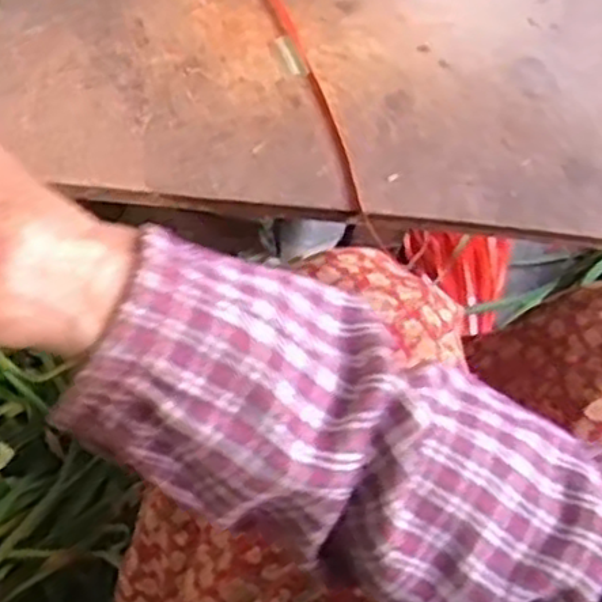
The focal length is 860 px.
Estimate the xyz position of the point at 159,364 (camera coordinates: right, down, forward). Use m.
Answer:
(-0.039, 0.017, 0.236)

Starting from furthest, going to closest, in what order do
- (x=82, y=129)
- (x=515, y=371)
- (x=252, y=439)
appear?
(x=515, y=371)
(x=82, y=129)
(x=252, y=439)

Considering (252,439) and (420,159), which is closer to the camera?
(252,439)

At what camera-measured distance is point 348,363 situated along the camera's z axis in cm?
27.1

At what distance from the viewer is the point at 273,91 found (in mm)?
526

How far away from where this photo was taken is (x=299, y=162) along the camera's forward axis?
0.503m

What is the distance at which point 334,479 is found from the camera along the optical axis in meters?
0.256

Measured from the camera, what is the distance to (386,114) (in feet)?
1.736

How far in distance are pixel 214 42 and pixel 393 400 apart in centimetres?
34.6

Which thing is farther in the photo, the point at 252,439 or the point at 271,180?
the point at 271,180

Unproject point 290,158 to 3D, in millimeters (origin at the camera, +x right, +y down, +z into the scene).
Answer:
(-7, -84, 504)

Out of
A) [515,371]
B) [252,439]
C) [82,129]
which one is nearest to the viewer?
[252,439]

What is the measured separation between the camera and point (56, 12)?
1.727 feet

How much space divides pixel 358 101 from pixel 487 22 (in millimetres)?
115

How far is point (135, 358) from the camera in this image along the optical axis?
233 millimetres

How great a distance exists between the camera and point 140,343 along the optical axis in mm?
232

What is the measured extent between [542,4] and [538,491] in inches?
15.86

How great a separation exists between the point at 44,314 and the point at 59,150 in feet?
0.920

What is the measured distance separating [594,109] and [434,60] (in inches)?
3.97

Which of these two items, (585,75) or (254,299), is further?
(585,75)

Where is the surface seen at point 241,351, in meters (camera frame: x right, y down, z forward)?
(-0.017, 0.013, 0.243)

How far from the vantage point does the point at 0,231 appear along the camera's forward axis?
22.2 cm
